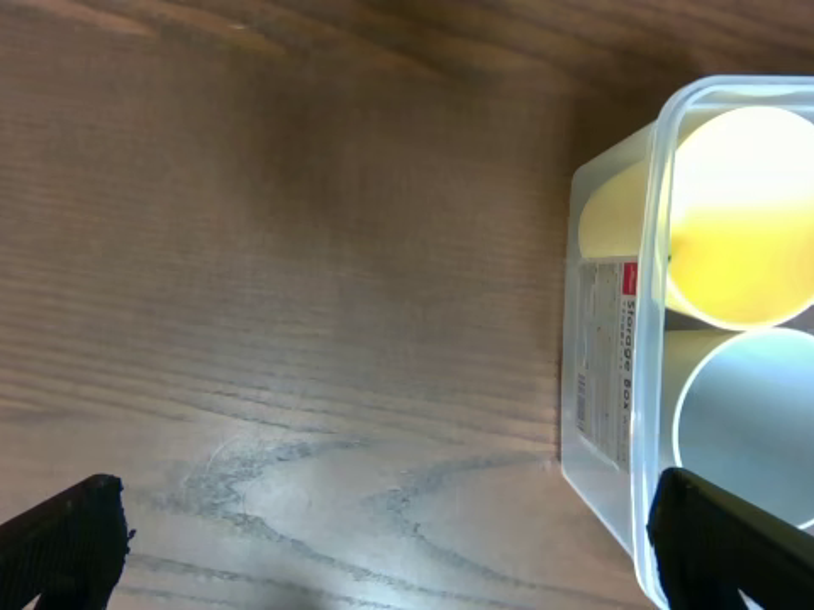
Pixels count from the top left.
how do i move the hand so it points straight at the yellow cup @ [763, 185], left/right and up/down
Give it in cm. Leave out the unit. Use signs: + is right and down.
15.2, -2.1
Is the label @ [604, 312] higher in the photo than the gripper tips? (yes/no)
yes
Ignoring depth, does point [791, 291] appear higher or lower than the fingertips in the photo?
higher
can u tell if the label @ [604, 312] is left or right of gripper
right
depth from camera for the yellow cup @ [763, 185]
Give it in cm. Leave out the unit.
21.4
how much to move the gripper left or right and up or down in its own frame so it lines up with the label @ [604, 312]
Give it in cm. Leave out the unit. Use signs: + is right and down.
9.3, 2.9
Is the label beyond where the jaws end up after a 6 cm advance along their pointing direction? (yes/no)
yes
